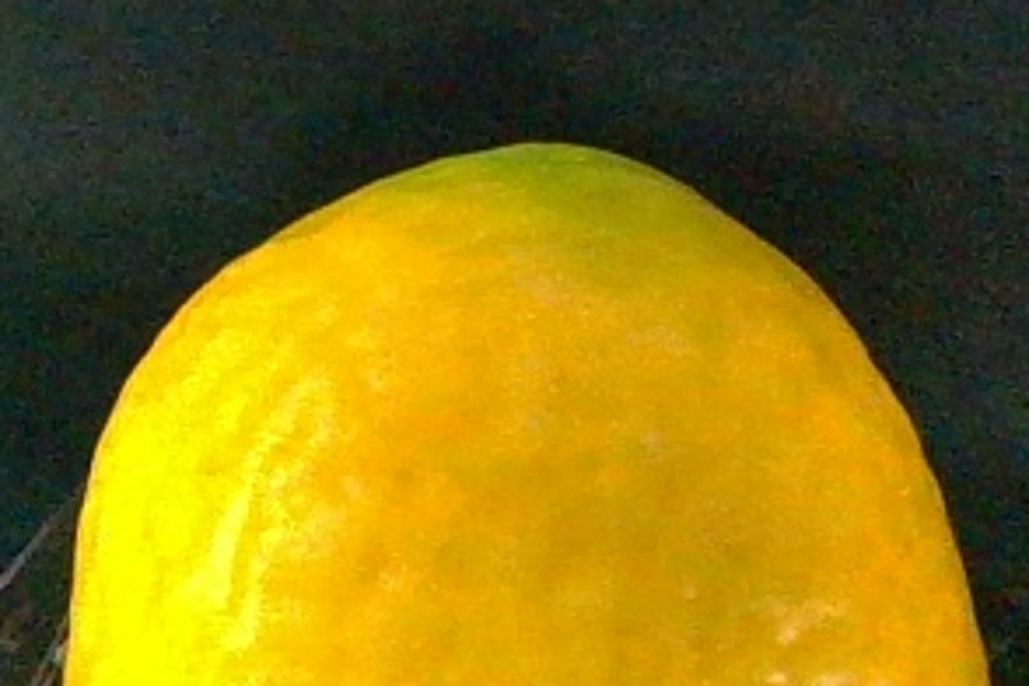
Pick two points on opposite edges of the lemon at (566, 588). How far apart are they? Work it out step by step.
True span ≈ 4.5 cm
Endpoints: (75, 588), (964, 588)
Span in the image = 964 - 75 = 889 px
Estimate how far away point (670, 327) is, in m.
0.07
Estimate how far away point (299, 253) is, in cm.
7.5
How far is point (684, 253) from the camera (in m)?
0.07
